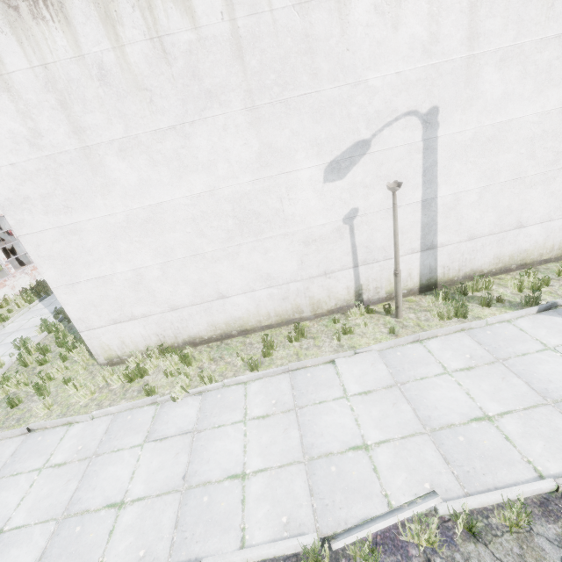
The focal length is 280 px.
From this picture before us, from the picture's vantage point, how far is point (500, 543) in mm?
3191

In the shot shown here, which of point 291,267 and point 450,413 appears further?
point 291,267

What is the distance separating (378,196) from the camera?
667 centimetres

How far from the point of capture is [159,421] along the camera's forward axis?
578 centimetres

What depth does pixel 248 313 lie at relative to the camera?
7637 mm

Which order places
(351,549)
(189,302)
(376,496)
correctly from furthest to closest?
1. (189,302)
2. (376,496)
3. (351,549)

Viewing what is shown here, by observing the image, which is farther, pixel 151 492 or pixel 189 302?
pixel 189 302

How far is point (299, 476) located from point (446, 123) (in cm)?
748

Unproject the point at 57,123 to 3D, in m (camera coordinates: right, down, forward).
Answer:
(-4.35, -3.07, 5.47)

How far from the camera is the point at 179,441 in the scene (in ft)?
17.2

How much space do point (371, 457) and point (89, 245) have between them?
7152 mm

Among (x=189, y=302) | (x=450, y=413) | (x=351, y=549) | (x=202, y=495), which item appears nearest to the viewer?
(x=351, y=549)

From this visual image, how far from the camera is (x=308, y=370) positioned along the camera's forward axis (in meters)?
6.22

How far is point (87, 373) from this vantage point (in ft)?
25.9

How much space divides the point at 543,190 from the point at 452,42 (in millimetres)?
4254

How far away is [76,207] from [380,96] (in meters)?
6.89

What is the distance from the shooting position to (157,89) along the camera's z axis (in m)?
5.40

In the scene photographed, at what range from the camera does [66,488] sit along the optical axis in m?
4.92

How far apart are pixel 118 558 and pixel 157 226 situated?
5.72 meters

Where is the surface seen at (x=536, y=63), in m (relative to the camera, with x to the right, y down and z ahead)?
(5.32, -4.52, 5.84)

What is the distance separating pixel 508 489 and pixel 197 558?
4.06 meters

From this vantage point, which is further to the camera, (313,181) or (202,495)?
(313,181)

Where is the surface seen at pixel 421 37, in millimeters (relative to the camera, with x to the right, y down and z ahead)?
(2741, -4739, 5465)
